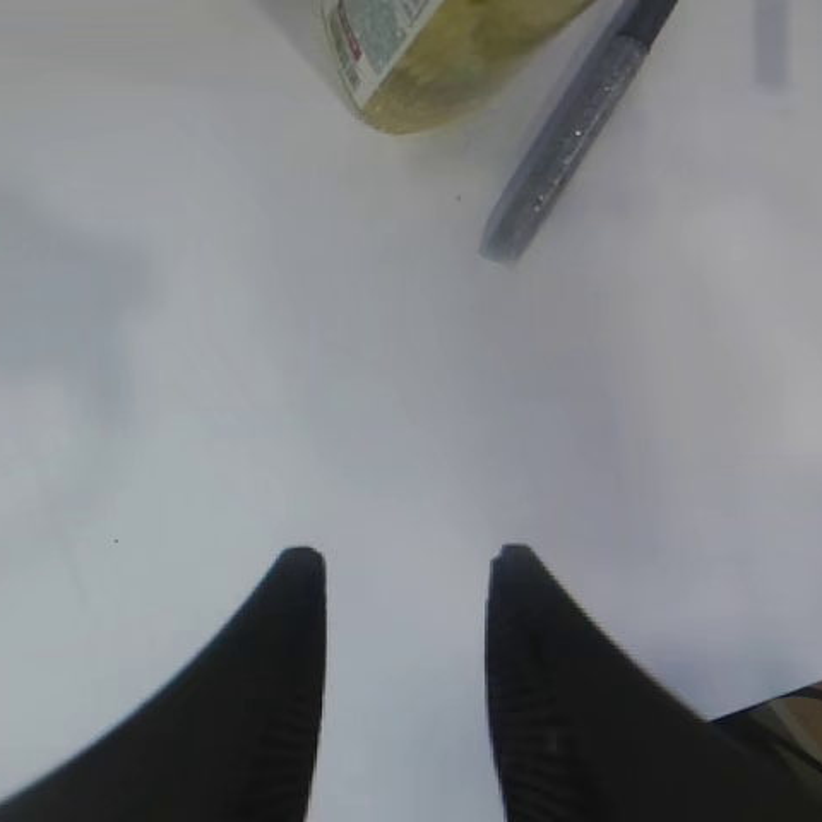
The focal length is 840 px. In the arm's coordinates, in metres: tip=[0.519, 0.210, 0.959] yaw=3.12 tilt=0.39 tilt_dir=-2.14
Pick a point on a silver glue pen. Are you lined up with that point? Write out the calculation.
Silver glue pen: pixel (560, 146)
Spot straight below the gripper: (292, 450)
Offset right in the picture ~ 0.101 m
Offset up in the picture ~ 0.115 m
Picture right, in the arm's axes = (cos(yaw), sin(yaw)) = (cos(3.12), sin(3.12)) = (-1.000, 0.022)
Picture up, in the arm's axes = (-sin(yaw), cos(yaw)) = (-0.022, -1.000)
Move = offset right * picture right + offset up * picture up = 0.101 * (-1.000, 0.022) + 0.115 * (-0.022, -1.000) = (-0.104, -0.113) m
Goal = tip + move = (0.519, 0.210) + (-0.104, -0.113) = (0.415, 0.097) m
Length of the move = sqrt((-0.104)**2 + (-0.113)**2) = 0.154 m
Lined up (within 0.02 m)? 0.154 >= 0.02, so no
